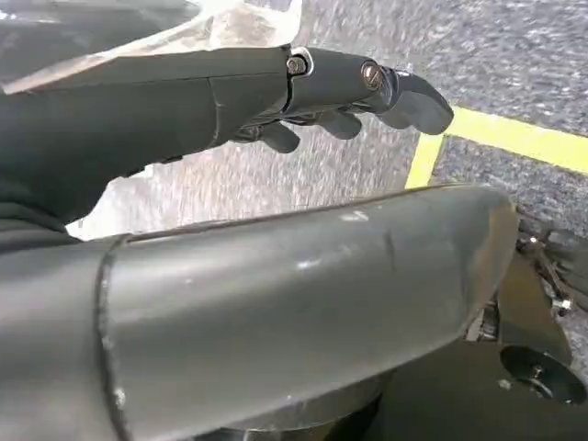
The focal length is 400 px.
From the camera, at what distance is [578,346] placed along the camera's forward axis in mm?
532

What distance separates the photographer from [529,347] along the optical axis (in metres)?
0.236

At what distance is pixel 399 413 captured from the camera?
0.168m

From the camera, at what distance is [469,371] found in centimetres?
20.1
